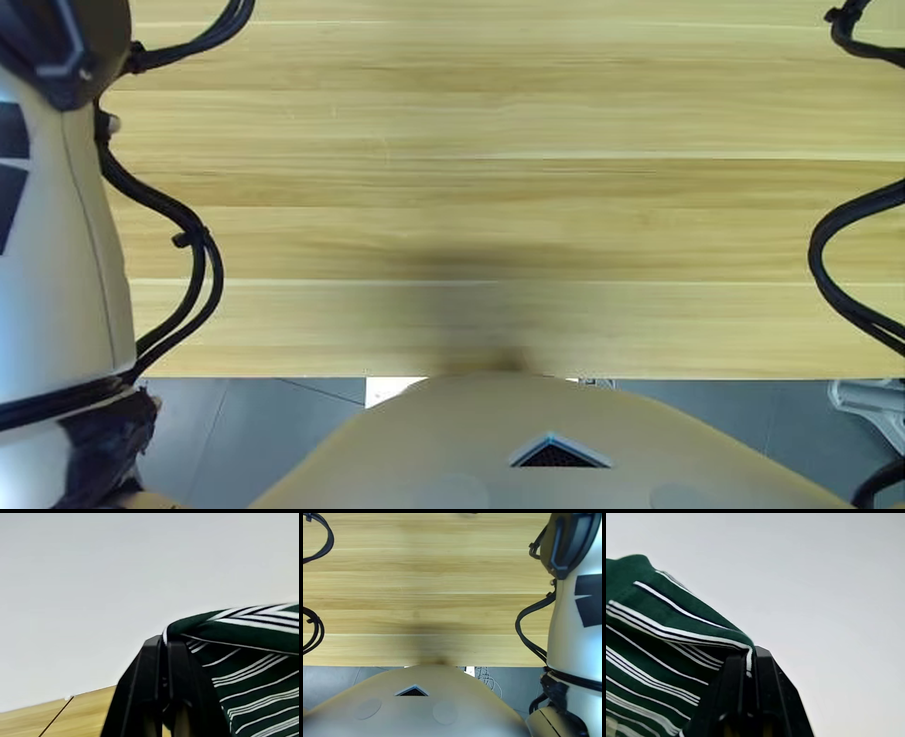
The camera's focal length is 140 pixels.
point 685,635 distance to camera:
0.084 m
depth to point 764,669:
0.066 m
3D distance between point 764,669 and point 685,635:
0.051 m
